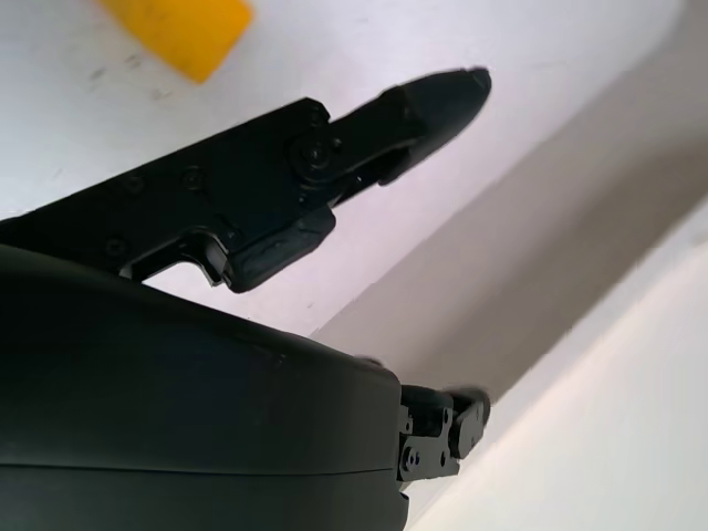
- what depth is the point at (635,412) at
Roughly is fine.
- Around 718 mm
- So how far away from us is the point at (626,398) in this picture? Roughly is fine.
- Around 728 mm
- Measure the straight-line distance from the point at (635,412) to the yellow block at (183,33). Roughly is fine.
- Around 826 mm
